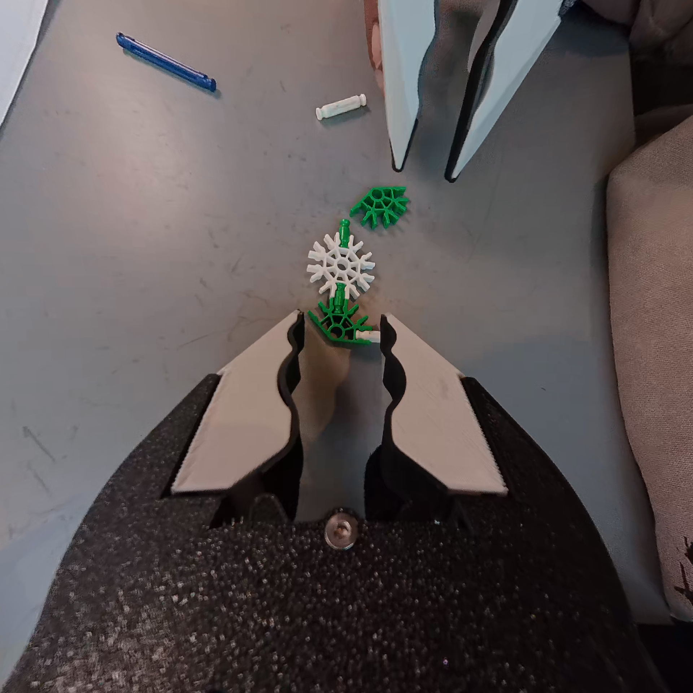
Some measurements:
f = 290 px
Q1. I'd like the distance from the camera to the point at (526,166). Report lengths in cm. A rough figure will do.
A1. 20 cm

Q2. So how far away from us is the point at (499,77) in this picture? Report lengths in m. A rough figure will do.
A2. 0.13 m

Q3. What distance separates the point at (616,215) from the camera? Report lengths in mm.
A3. 193 mm

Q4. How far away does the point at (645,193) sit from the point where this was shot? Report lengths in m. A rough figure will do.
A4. 0.18 m

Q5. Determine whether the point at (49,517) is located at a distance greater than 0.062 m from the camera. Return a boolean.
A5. True

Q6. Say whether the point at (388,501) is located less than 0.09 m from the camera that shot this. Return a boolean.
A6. False

